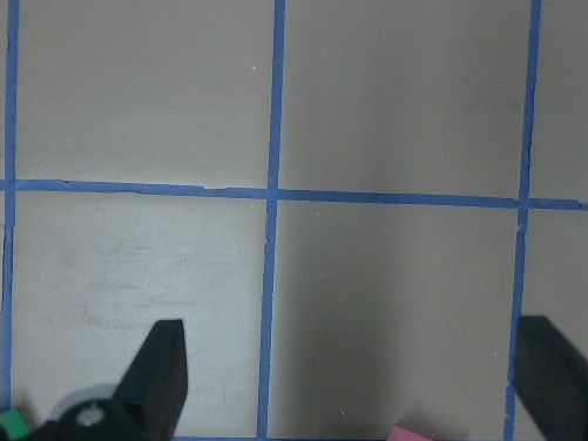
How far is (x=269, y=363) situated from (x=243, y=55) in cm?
28.8

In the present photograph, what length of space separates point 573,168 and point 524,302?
0.136 metres

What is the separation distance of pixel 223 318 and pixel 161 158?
15.9cm

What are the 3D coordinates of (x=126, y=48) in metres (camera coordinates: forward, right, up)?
(0.496, -0.152, 0.156)

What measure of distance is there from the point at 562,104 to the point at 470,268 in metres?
0.178

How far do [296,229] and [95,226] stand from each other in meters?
0.184

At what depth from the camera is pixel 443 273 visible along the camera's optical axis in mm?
520

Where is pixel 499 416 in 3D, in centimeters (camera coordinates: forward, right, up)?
(53.3, 19.9, -19.0)

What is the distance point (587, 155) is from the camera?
513mm

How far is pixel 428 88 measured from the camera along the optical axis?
0.504 m

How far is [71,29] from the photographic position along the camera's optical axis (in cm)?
49.4

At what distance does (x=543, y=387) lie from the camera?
126 millimetres

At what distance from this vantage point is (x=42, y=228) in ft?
1.672

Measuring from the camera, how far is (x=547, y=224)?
1.699 feet

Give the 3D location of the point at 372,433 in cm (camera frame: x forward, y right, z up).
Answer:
(53.2, 7.5, -20.4)

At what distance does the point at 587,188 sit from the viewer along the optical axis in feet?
1.692

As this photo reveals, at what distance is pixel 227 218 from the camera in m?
0.512

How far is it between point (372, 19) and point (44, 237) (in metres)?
0.363
